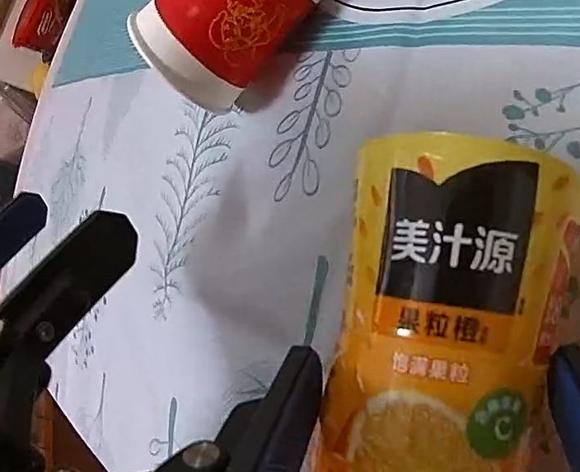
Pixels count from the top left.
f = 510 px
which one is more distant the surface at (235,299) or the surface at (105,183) surface at (105,183)
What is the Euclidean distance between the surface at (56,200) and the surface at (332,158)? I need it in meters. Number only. 0.334
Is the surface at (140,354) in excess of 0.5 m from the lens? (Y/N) N
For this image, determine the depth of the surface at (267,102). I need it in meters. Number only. 0.238
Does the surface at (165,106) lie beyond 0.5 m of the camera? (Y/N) N
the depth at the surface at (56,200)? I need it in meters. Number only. 0.435
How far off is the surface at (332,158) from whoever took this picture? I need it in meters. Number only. 0.201
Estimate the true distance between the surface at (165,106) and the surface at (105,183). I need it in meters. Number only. 0.083
